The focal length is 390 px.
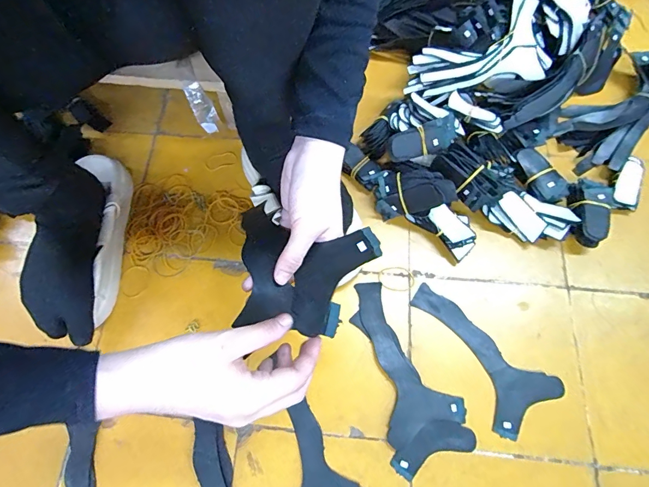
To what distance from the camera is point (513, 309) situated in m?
0.510

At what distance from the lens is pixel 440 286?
0.516m

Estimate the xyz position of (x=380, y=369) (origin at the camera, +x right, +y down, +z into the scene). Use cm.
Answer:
(6.5, 15.2, 47.4)

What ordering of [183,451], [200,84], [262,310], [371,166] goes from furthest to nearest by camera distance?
[371,166] > [200,84] > [183,451] > [262,310]

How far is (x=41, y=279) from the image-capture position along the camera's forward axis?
17.24 inches

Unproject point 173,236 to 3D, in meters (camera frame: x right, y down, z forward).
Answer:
(-0.213, -0.009, 0.529)

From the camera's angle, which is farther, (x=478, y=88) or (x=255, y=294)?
(x=478, y=88)

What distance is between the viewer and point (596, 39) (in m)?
0.556

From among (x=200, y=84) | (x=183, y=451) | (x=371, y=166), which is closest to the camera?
(x=183, y=451)

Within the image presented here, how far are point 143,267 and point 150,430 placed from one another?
0.207 meters

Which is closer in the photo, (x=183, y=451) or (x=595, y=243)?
(x=183, y=451)

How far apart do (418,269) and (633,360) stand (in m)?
0.263

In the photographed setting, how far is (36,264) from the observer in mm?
438

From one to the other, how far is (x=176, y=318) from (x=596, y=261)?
0.553 meters

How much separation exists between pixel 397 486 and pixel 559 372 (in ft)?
0.763

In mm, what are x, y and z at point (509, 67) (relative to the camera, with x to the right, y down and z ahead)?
(258, -248, 567)

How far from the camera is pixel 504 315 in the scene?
0.505 metres

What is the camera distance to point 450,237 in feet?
1.683

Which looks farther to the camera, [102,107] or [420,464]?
[102,107]

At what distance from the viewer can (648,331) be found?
0.495 meters

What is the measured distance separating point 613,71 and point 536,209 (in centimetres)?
29.1

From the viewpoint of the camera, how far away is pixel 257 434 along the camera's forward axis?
1.462 feet

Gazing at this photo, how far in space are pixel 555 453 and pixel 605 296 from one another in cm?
20.0
